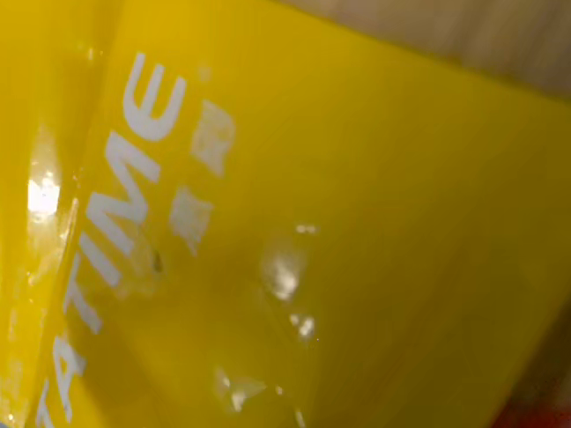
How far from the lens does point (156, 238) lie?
0.098m

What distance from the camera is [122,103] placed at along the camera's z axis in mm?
102

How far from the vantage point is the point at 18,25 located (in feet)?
0.383

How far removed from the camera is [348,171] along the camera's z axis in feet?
0.274

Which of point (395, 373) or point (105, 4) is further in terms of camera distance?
point (105, 4)

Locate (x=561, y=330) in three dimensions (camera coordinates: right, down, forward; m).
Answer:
(0.033, 0.013, 0.089)

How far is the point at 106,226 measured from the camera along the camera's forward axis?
0.104m

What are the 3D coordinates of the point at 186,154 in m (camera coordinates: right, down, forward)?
(-0.016, -0.009, 0.094)

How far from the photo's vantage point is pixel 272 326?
91 millimetres

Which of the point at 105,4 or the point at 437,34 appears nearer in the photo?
the point at 437,34

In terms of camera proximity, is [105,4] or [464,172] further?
[105,4]

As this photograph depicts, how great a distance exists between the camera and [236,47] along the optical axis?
8.8 centimetres

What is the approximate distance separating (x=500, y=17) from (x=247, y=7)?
0.104ft

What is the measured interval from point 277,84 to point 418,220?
2.5 centimetres

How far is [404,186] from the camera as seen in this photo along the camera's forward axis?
0.269 feet

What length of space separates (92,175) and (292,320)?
0.151 feet
